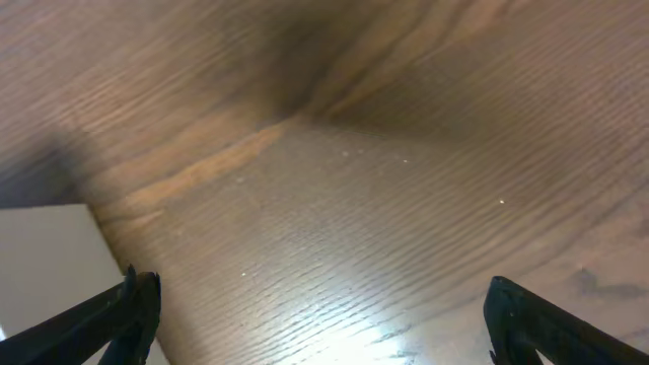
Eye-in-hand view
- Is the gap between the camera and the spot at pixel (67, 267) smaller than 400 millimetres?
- Yes
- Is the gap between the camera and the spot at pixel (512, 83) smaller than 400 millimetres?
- Yes
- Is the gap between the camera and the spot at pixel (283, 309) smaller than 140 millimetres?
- No
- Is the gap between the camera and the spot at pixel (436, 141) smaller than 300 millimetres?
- Yes
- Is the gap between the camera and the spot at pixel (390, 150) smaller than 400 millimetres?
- Yes
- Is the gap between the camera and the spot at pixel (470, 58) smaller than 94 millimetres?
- No
